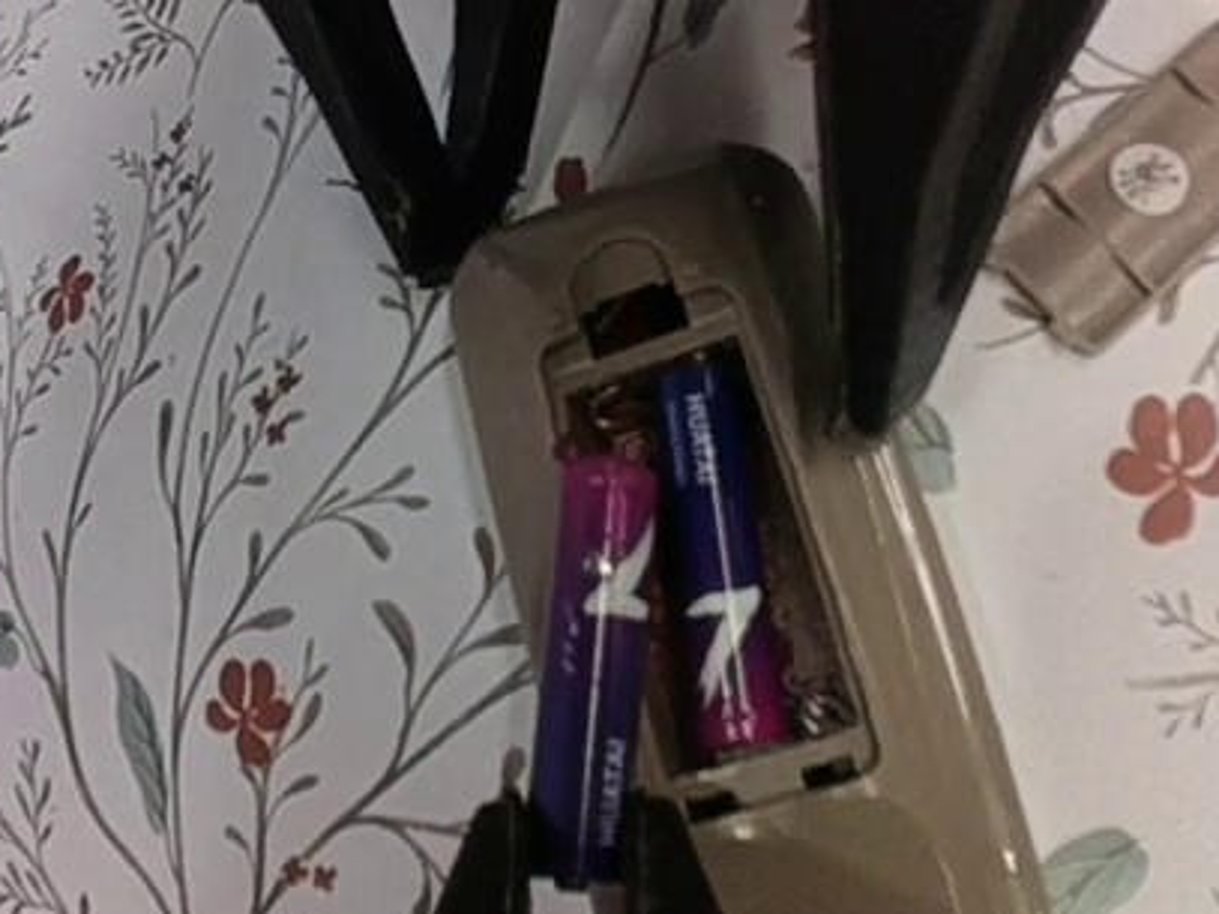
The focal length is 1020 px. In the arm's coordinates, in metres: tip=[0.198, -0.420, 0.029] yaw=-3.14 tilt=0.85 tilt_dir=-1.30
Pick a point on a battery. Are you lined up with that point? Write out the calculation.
Battery: at (735, 657)
Where the gripper would land if it went straight down: (574, 841)
Error right in the image ≈ 0.016 m
Error up in the image ≈ 0.019 m
Image right, in the arm's axes = (cos(yaw), sin(yaw)) = (cos(-3.14), sin(-3.14)) = (-1.000, -0.002)
Image up, in the arm's axes = (-sin(yaw), cos(yaw)) = (0.002, -1.000)
Move = error right · image right + error up · image up = 0.016 · (-1.000, -0.002) + 0.019 · (0.002, -1.000) = (-0.016, -0.019) m
Target = tip + move = (0.198, -0.420) + (-0.016, -0.019) = (0.182, -0.439) m
Distance to move = √((-0.016)² + (-0.019)²) = 0.025 m
Lined up (within 0.02 m)? 0.025 ≥ 0.02, so no
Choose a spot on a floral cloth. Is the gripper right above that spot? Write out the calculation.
Floral cloth: at (76, 687)
Where the gripper would land if it went straight down: (574, 841)
Error right in the image ≈ -0.094 m
Error up in the image ≈ 0.012 m
Image right, in the arm's axes = (cos(yaw), sin(yaw)) = (cos(-3.14), sin(-3.14)) = (-1.000, -0.002)
Image up, in the arm's axes = (-sin(yaw), cos(yaw)) = (0.002, -1.000)
Move = error right · image right + error up · image up = -0.094 · (-1.000, -0.002) + 0.012 · (0.002, -1.000) = (0.094, -0.012) m
Target = tip + move = (0.198, -0.420) + (0.094, -0.012) = (0.292, -0.432) m
Distance to move = √(0.094² + (-0.012)²) = 0.095 m
Lined up (within 0.02 m)? 0.095 ≥ 0.02, so no
